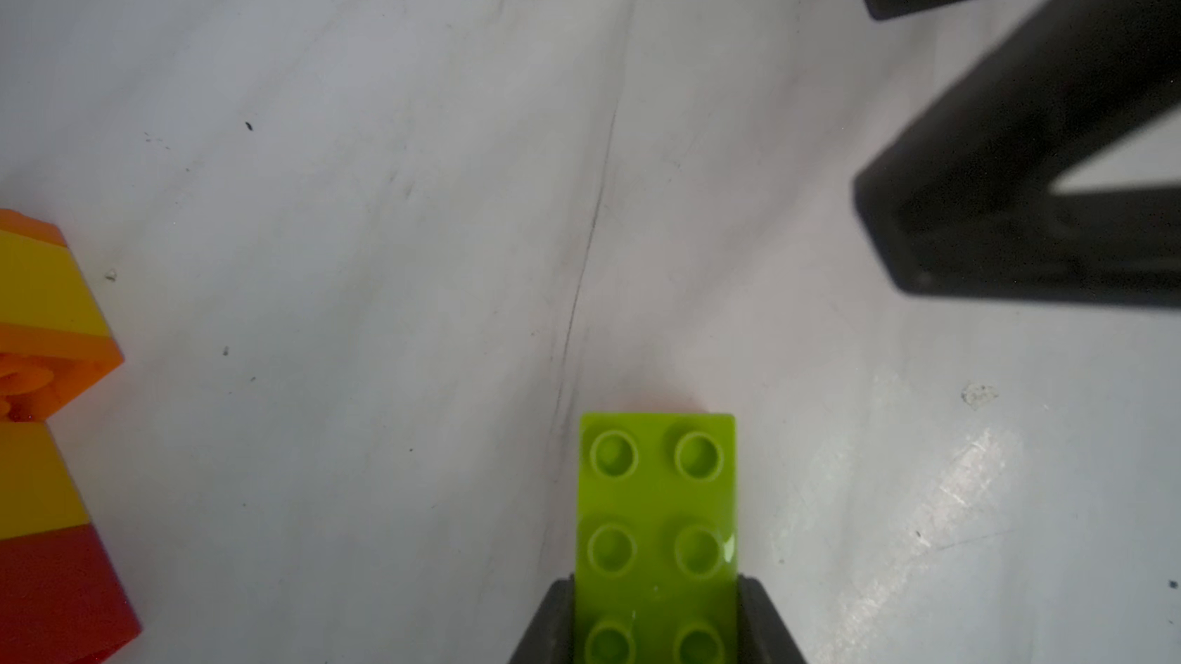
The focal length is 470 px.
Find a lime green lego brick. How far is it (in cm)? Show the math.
Location: (656, 560)
Edge pixels: (575, 593), (736, 593)
Size in pixels = 736 - 575 = 161 px
True size ≈ 2.8 cm
Depth = focal length · true size / size in pixels = 470 · 2.8 / 161 = 8.2 cm
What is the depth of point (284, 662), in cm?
14.7
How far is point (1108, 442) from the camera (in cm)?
14.5
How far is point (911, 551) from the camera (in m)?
0.143
